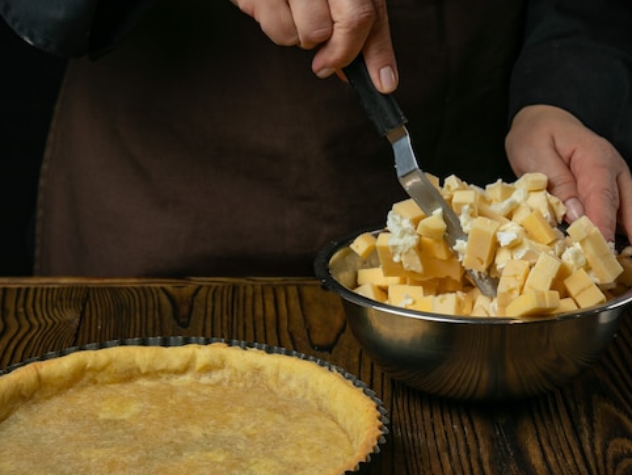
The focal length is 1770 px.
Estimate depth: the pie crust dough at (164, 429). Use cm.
107.3 centimeters
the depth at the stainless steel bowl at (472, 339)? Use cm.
106.1 centimeters
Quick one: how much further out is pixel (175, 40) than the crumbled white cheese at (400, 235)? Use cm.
25.6 centimeters
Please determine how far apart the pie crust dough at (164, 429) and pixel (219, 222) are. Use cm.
35.2 centimeters
